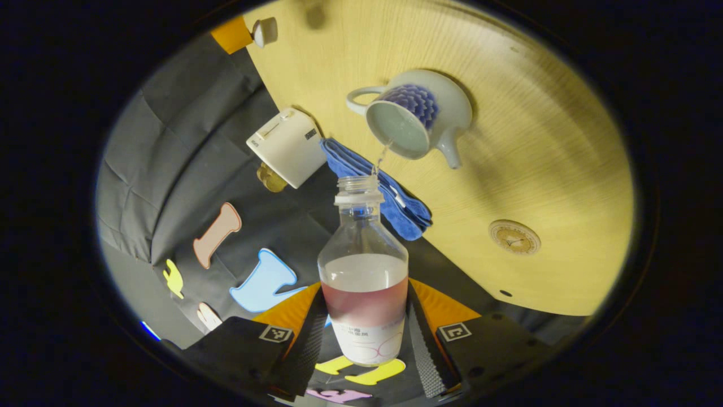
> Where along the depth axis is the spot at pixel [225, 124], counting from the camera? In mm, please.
450 mm.
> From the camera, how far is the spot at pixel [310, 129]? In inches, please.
16.5 in.
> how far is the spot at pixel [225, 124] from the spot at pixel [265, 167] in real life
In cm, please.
29.4 cm.
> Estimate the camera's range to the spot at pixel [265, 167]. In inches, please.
18.7 in.
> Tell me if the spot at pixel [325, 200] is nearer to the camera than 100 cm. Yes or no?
Yes.
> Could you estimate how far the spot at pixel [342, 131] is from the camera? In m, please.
0.360 m.
